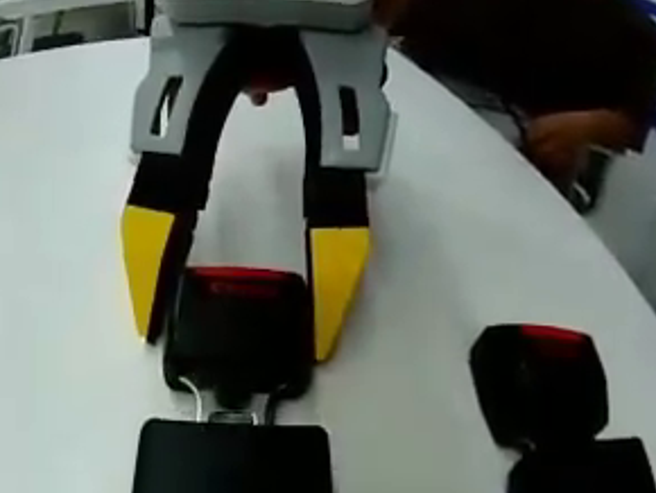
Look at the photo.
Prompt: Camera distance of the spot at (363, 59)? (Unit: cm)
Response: 18.0

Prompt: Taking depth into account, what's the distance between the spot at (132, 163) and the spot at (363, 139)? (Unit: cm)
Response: 16.8

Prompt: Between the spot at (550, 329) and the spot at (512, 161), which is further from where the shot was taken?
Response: spot at (512, 161)

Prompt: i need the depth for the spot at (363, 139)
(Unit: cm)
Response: 17.4

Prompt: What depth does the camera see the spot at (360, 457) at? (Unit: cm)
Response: 14.5

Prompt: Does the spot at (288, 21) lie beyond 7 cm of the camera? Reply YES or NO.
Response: YES

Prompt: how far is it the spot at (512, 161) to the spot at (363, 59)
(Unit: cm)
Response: 23.8

